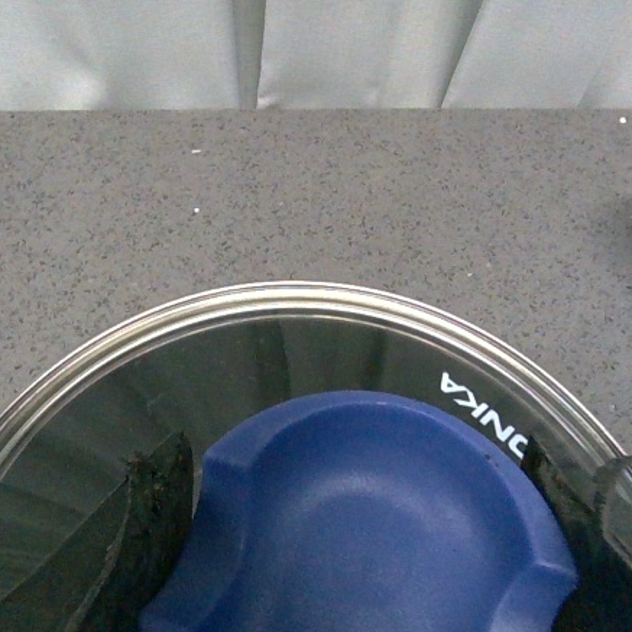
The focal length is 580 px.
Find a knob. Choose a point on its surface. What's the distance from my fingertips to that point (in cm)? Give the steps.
Where the fingertips would meet: at (354, 455), depth ~ 10.2 cm
Knob: at (362, 560), depth ~ 8.3 cm
Forward = object depth - fingertip depth = 8.3 - 10.2 = -1.9 cm
Right of the fingertips ~ -0.1 cm
Down from the fingertips ~ 1.2 cm
Distance = sqrt(forward**2 + right**2 + down**2) = sqrt((-1.9)**2 + (-0.1)**2 + 1.2**2) = 2.2 cm
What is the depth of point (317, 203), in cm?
32.5
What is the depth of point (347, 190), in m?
0.333
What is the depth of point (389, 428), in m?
0.087
